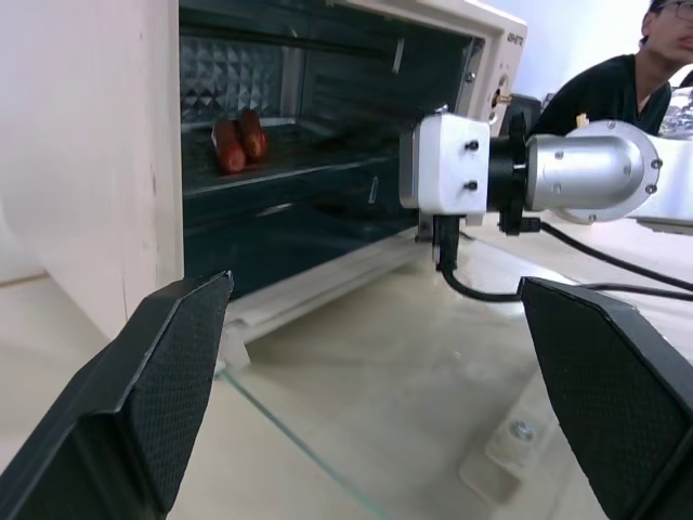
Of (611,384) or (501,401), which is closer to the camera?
(611,384)

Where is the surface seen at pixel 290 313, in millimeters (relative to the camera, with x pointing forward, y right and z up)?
(246, -32, -30)

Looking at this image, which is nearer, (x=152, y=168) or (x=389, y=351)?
(x=152, y=168)

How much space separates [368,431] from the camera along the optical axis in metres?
0.23

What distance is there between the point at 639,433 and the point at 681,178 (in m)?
0.24

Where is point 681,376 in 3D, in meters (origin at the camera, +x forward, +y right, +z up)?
(0.061, 0.049, -0.017)

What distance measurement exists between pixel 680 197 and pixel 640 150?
38mm

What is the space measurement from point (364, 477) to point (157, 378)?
0.561ft

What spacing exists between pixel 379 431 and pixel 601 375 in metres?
0.17

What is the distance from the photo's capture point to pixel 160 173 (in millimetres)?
161

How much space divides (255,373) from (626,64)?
1.15 metres

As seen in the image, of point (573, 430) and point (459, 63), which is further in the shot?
point (459, 63)

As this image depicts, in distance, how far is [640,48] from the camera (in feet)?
3.21

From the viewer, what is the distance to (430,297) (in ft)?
1.14

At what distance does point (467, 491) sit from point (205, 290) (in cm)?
18.4

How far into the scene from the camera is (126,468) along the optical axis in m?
0.06

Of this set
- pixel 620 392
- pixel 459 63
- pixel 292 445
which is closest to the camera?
pixel 620 392

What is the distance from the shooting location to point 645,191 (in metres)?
0.24

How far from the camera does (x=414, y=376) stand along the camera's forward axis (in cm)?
26.8

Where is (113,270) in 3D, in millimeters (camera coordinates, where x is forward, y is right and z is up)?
(201, -110, -4)

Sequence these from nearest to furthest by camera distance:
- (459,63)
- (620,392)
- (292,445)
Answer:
(620,392)
(292,445)
(459,63)

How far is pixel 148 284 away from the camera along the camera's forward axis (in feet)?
0.60

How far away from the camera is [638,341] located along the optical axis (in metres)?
0.07
